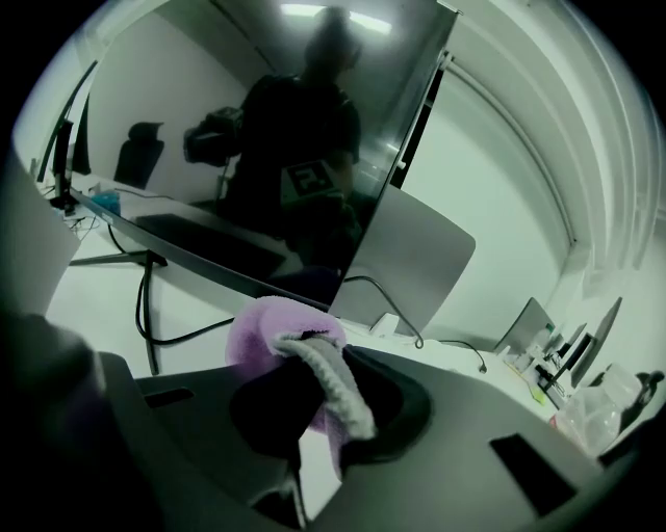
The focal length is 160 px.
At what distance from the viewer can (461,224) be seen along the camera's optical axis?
20.09 inches

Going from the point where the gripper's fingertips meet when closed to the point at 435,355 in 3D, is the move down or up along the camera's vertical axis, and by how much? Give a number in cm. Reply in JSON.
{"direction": "down", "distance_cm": 18.0}

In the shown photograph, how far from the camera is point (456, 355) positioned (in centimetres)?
36.8

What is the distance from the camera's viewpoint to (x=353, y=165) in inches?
3.81

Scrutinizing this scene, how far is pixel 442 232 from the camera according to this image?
0.757ft

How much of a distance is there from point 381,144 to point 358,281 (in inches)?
8.08

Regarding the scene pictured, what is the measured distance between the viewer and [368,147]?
0.299ft

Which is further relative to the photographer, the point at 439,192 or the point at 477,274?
the point at 477,274

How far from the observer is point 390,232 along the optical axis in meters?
0.232

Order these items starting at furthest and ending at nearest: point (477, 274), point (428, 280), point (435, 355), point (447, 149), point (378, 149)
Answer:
point (477, 274)
point (447, 149)
point (435, 355)
point (428, 280)
point (378, 149)

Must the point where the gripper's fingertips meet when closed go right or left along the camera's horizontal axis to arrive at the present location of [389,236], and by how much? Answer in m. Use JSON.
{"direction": "right", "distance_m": 0.090}

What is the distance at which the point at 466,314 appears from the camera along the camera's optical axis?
632mm

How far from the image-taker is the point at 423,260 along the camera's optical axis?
251mm

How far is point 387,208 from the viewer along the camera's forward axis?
0.218m

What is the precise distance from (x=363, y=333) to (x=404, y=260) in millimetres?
177

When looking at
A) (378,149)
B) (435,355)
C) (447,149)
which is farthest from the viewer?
(447,149)

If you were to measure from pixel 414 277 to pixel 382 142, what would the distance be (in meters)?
0.230

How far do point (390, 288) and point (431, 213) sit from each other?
0.467ft

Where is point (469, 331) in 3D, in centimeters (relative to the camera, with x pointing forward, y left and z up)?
(67.3, -73.2, -35.5)

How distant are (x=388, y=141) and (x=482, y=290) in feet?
2.853

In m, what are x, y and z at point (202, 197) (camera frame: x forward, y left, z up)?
(0.097, 0.106, 0.055)

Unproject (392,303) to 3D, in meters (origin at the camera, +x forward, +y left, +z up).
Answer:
(0.282, -0.107, -0.069)

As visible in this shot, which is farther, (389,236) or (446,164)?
(446,164)

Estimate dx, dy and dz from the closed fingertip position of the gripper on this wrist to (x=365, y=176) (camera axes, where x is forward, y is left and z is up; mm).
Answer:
(-6, -28, 117)

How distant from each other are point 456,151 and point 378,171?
2.143 feet

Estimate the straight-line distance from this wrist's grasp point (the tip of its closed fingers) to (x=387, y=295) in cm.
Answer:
19.6

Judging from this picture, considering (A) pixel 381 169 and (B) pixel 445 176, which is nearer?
(A) pixel 381 169
